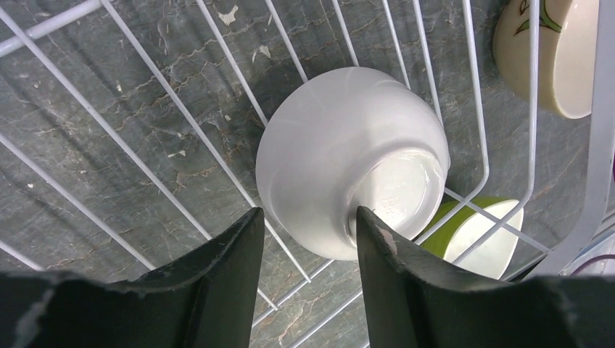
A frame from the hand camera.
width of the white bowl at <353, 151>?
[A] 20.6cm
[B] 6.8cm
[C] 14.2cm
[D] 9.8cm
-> D
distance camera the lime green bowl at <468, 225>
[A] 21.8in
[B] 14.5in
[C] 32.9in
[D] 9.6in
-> D
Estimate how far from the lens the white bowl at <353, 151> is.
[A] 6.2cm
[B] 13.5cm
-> B
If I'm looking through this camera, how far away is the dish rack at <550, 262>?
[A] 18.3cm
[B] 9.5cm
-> A
